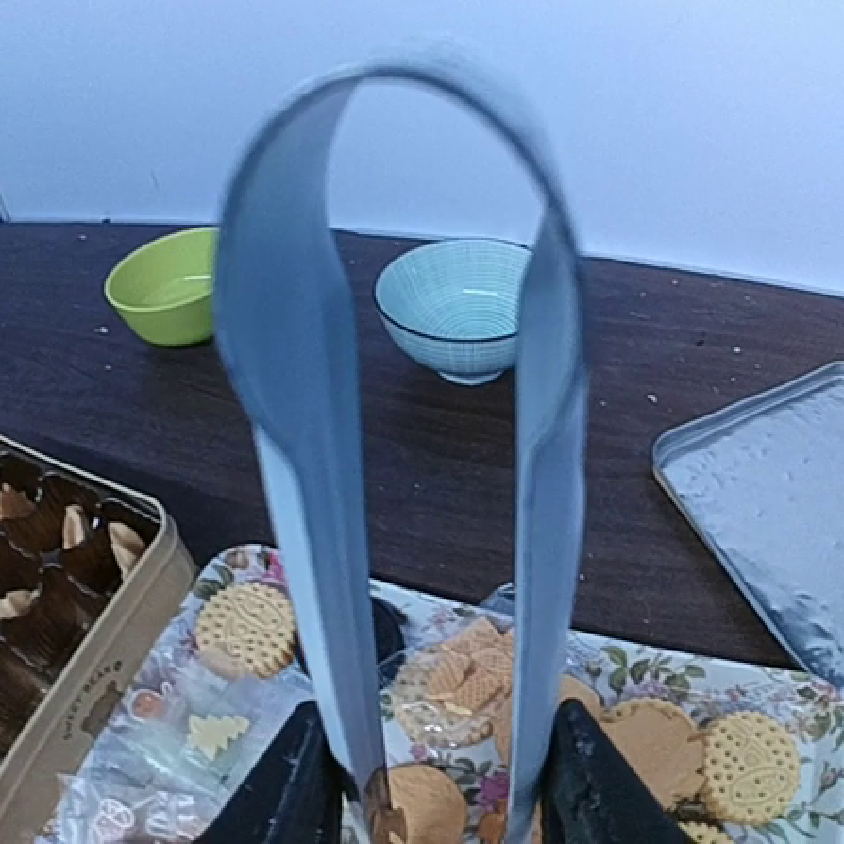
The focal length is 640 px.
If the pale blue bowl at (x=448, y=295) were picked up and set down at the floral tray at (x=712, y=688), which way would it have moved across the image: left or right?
right
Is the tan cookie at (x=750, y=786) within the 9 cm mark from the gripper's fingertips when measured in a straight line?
No.
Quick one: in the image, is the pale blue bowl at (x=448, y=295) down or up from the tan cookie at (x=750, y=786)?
up
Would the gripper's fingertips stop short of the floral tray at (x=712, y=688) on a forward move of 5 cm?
Yes.
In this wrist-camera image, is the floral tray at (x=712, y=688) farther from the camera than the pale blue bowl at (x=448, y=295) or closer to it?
closer
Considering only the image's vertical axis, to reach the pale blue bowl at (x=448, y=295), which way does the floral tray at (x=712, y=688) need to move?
up
